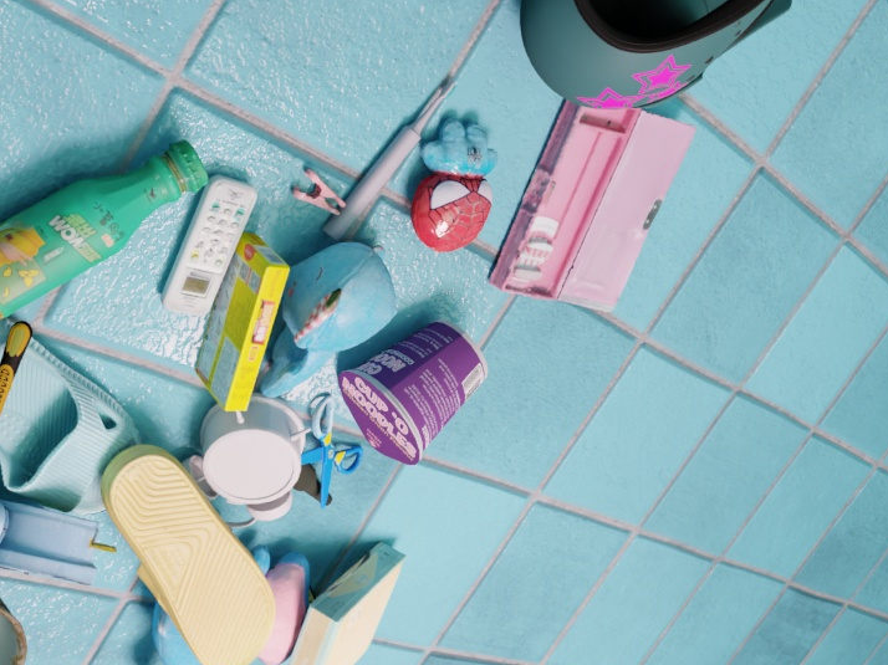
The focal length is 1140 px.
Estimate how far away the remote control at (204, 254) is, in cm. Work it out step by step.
Edges: (237, 180), (182, 313)
True span across the view ≈ 13.1 cm
Span in the image = √((237 - 182)² + (313 - 180)²) = 144 px
Depth = focal length · true span / span in the image = 1140 · 13.1 / 144 = 103.7 cm
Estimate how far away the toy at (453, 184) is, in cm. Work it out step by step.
Edges: (466, 120), (442, 252)
True span across the view ≈ 13.2 cm
Span in the image = √((466 - 442)² + (252 - 120)²) = 134 px
Depth = focal length · true span / span in the image = 1140 · 13.2 / 134 = 112.3 cm
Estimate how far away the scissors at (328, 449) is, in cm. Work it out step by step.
Edges: (327, 392), (321, 507)
True span across the view ≈ 12.3 cm
Span in the image = √((327 - 321)² + (507 - 392)²) = 115 px
Depth = focal length · true span / span in the image = 1140 · 12.3 / 115 = 121.9 cm
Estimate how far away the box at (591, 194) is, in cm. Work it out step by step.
Edges: (637, 108), (555, 299)
True span across the view ≈ 22.7 cm
Span in the image = √((637 - 555)² + (299 - 108)²) = 208 px
Depth = focal length · true span / span in the image = 1140 · 22.7 / 208 = 124.4 cm
